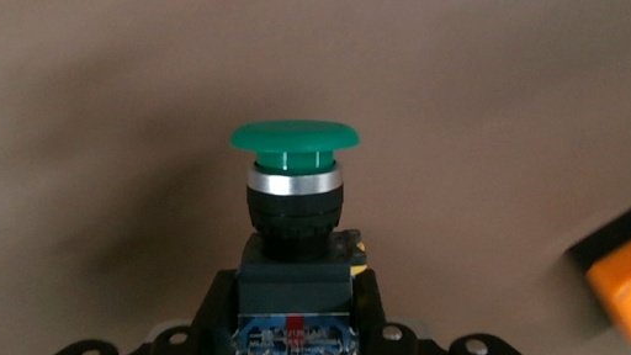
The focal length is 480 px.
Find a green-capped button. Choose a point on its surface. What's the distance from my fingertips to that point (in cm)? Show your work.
Where the fingertips would meet: at (295, 294), depth: about 16.4 cm
Green-capped button: at (292, 148), depth: about 14.2 cm
Forward = object depth - fingertip depth = 14.2 - 16.4 = -2.2 cm
Right of the fingertips: about 0.1 cm
Down from the fingertips: about -5.1 cm
Straight-line distance = sqrt(forward^2 + right^2 + down^2) = sqrt((-2.2)^2 + 0.1^2 + (-5.1)^2) = 5.6 cm
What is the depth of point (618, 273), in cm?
34.3
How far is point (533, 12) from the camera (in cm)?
35.1
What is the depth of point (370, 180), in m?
0.367
